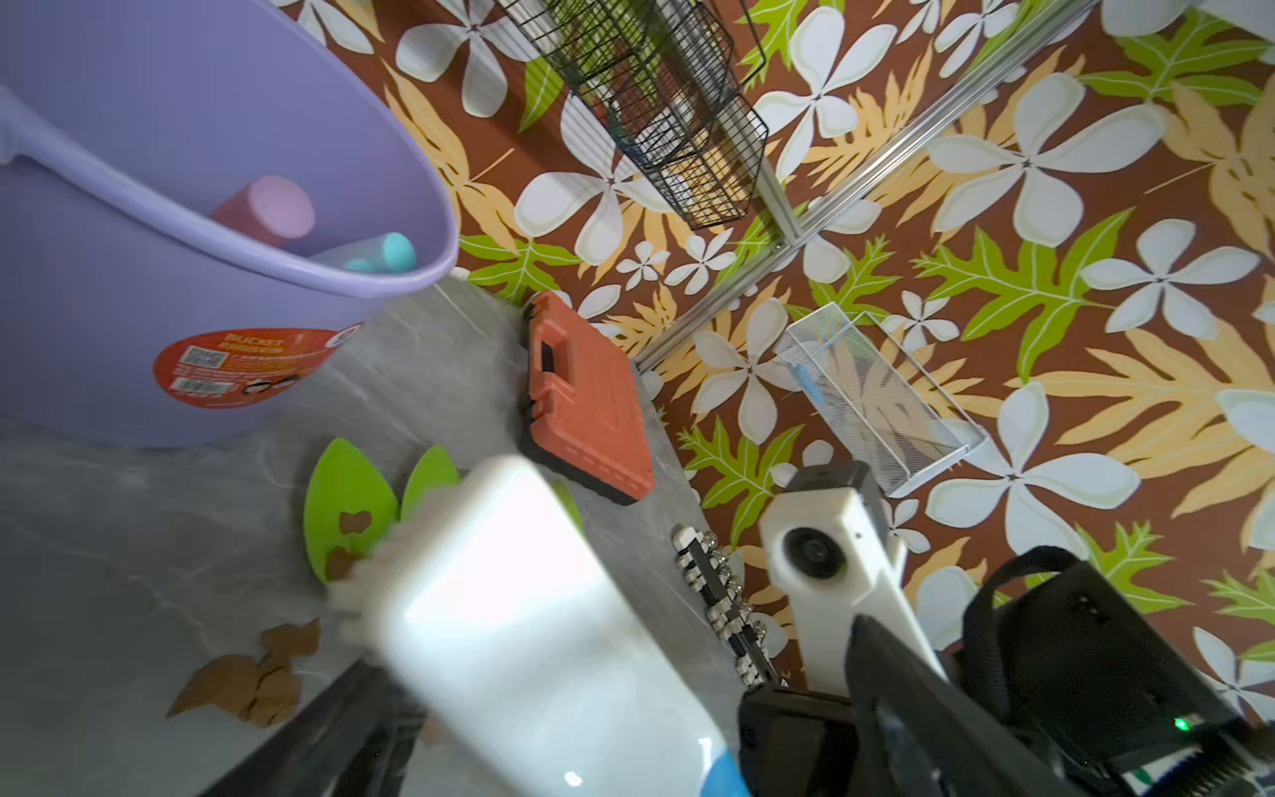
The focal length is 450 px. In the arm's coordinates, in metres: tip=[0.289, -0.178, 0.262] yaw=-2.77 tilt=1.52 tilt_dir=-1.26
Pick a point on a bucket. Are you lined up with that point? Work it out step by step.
Bucket: pixel (166, 325)
Going straight down, the gripper lands at: (635, 646)
Offset right in the picture ≈ -0.146 m
Offset up in the picture ≈ 0.118 m
Picture right, in the arm's axes = (cos(yaw), sin(yaw)) = (cos(-2.77), sin(-2.77)) = (-0.932, -0.363)
Picture up, in the arm's axes = (-sin(yaw), cos(yaw)) = (0.363, -0.932)
Move = offset right × picture right + offset up × picture up = -0.146 × (-0.932, -0.363) + 0.118 × (0.363, -0.932) = (0.179, -0.057) m
Target = tip + move = (0.289, -0.178) + (0.179, -0.057) = (0.468, -0.235) m
Distance to move = √(0.179² + (-0.057)²) = 0.188 m
Lined up (within 0.02 m)? 0.188 ≥ 0.02, so no
